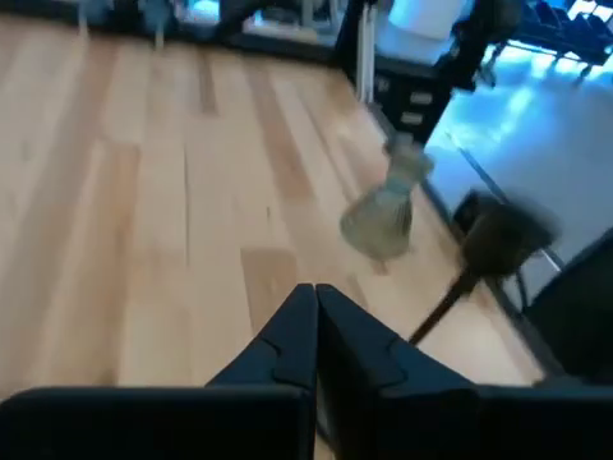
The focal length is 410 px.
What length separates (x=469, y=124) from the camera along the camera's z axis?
3178 millimetres

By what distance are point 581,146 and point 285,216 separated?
380.6 centimetres

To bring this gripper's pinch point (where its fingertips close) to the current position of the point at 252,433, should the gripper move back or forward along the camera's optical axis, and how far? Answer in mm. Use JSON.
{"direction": "back", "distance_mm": 74}

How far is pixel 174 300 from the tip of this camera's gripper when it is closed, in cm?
22.0

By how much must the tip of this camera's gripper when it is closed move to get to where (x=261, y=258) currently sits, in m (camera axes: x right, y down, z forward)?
(-0.043, 0.005, 0.249)

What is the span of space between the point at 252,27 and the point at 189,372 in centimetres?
66.8

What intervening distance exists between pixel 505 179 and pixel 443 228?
8.089 feet

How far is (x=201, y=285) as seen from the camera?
31.9cm

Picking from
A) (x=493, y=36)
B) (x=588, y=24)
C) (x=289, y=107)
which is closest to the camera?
(x=289, y=107)

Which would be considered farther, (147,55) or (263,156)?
(147,55)

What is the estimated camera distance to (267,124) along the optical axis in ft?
1.769

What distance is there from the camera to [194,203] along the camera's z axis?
0.387 metres

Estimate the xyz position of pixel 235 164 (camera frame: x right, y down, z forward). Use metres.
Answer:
(-0.079, -0.072, 0.454)

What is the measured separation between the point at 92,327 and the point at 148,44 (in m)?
0.518

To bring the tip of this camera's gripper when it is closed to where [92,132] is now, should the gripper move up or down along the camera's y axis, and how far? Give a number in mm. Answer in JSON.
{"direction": "up", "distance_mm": 125}

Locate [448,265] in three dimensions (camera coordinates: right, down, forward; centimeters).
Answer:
(14.2, 3.5, 42.4)

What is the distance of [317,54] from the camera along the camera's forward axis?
2.427 ft

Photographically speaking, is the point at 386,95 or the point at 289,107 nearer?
the point at 289,107

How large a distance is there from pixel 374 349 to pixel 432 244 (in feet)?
1.278

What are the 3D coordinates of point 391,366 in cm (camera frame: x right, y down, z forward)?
(1.3, 2.1, 6.5)

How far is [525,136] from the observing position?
3.283 m

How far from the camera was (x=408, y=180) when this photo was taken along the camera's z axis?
36.6 centimetres

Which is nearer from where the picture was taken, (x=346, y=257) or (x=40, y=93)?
(x=346, y=257)

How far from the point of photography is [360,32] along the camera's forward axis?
0.696 metres

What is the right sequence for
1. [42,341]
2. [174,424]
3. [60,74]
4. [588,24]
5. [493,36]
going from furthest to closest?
[588,24]
[493,36]
[60,74]
[42,341]
[174,424]

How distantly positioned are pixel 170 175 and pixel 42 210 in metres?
0.121

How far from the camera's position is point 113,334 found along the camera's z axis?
26.9 cm
